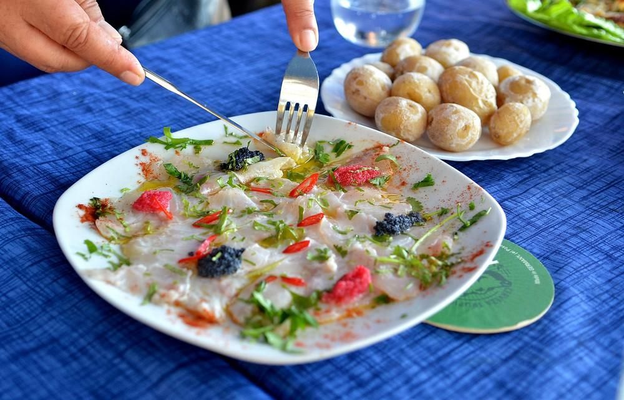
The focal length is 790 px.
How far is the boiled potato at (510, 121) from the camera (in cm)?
60.0
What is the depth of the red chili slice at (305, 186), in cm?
54.1
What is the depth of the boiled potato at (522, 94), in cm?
62.6
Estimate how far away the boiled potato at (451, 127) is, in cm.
58.6
